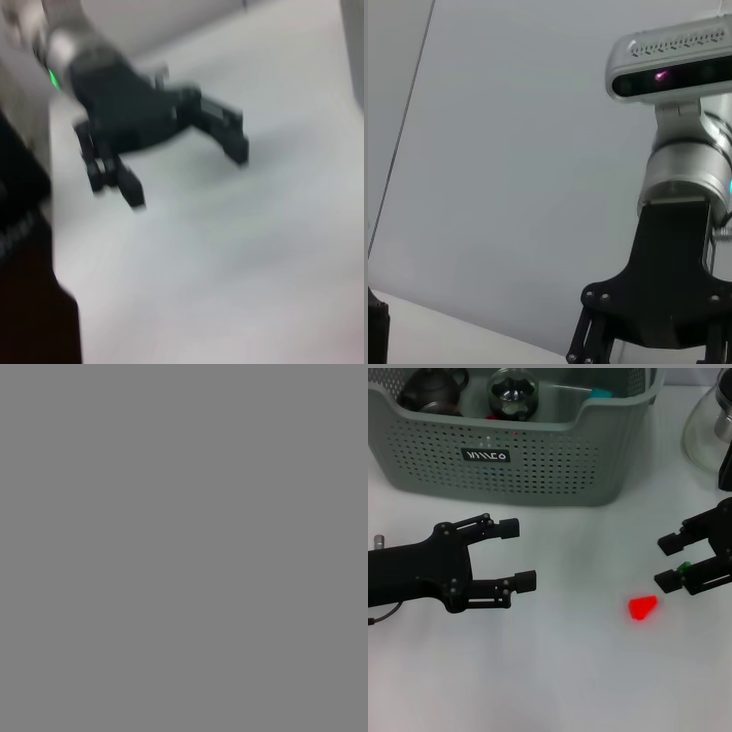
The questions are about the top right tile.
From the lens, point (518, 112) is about 877 mm away.
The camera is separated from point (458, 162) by 892 mm.
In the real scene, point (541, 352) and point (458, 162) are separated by 287 mm, point to point.
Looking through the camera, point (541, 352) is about 846 mm away.
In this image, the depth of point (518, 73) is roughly 873 mm.
